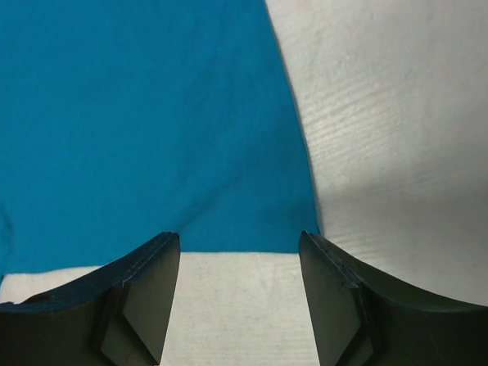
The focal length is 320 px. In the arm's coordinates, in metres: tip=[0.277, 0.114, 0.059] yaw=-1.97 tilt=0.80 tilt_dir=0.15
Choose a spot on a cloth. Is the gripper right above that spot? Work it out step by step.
Cloth: at (138, 119)
Spot straight below the gripper: (279, 208)
Error right in the image: about -0.115 m
Error up in the image: about 0.054 m
Image right, in the arm's axes = (cos(yaw), sin(yaw)) = (cos(-1.97), sin(-1.97)) = (-0.389, -0.921)
Image up, in the arm's axes = (-sin(yaw), cos(yaw)) = (0.921, -0.389)
Move = error right * image right + error up * image up = -0.115 * (-0.389, -0.921) + 0.054 * (0.921, -0.389) = (0.094, 0.085) m
Target = tip + move = (0.277, 0.114) + (0.094, 0.085) = (0.371, 0.199) m
Distance to move = sqrt(0.094^2 + 0.085^2) = 0.127 m
Lined up (within 0.02 m)? 0.127 >= 0.02, so no
